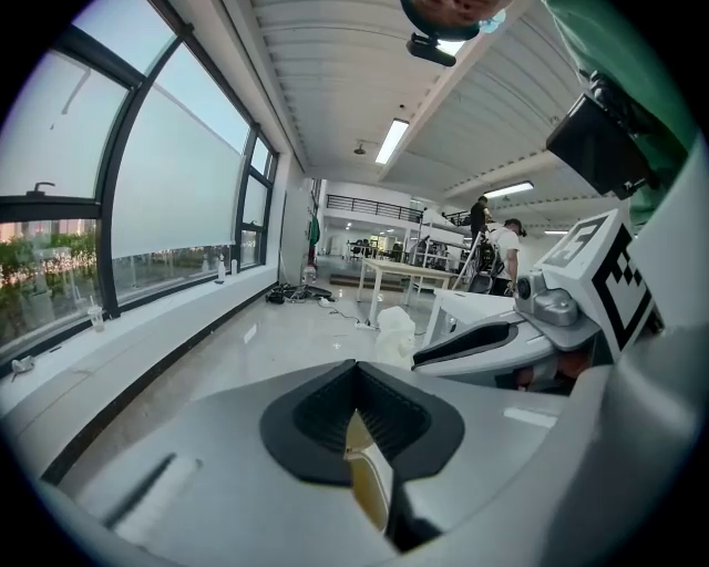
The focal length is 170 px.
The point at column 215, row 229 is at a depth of 5ft.
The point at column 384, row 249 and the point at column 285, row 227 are 9ft apart.
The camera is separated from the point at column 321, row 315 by 7ft.
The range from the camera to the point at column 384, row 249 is 16ft.
